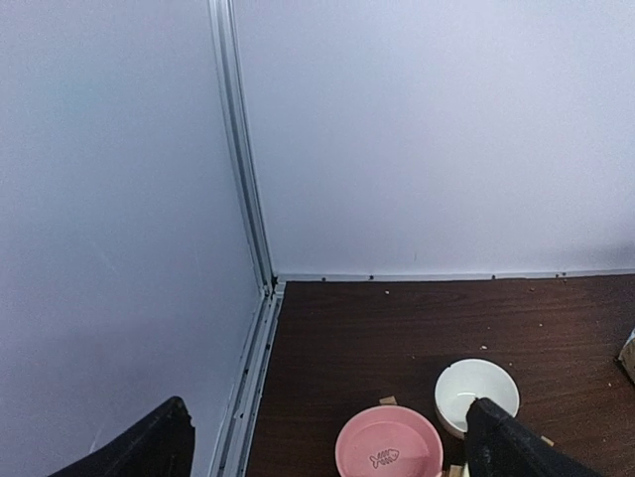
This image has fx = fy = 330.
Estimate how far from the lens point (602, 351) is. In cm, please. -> Approximately 45.3 cm.
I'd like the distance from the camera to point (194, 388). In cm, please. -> About 38.4 cm.
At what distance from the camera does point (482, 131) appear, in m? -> Roughly 0.508 m from the viewpoint.
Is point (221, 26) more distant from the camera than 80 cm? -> no
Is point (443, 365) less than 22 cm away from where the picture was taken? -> no
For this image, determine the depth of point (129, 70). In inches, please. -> I'd say 9.7 in.
